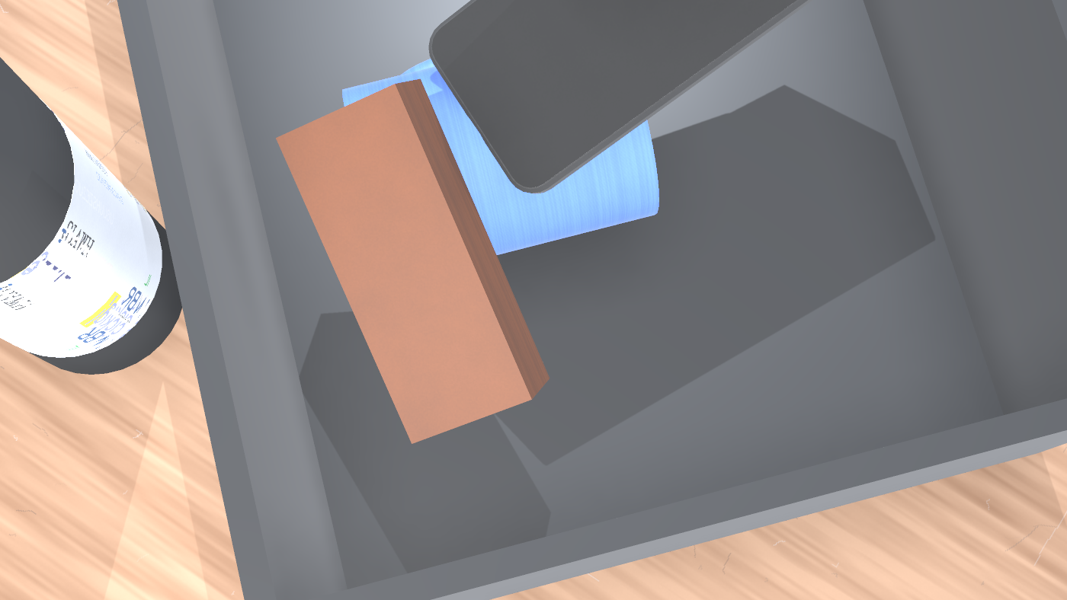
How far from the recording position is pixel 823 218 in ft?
2.019

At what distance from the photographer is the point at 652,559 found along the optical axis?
587 millimetres

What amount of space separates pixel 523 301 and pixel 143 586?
196mm

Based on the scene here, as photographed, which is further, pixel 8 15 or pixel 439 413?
pixel 8 15

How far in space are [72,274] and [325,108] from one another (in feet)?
0.560

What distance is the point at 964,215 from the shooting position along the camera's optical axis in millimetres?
582

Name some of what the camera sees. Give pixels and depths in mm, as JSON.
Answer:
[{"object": "block", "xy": [414, 260], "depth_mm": 504}]

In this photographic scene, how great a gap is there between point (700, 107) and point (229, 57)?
0.210 m

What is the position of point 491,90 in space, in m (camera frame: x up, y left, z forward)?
(0.079, 0.016, 0.533)

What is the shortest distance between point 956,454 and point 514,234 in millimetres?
200

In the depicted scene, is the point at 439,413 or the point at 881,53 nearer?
the point at 439,413

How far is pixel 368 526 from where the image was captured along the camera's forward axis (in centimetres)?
58.8

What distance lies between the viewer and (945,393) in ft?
1.963

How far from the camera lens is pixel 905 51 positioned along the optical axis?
0.601m

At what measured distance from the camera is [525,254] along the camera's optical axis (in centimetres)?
61.3

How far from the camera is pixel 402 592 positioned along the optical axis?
1.371ft

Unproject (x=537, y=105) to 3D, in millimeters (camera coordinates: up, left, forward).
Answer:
(72, -2, 528)

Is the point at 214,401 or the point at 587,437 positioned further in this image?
the point at 587,437
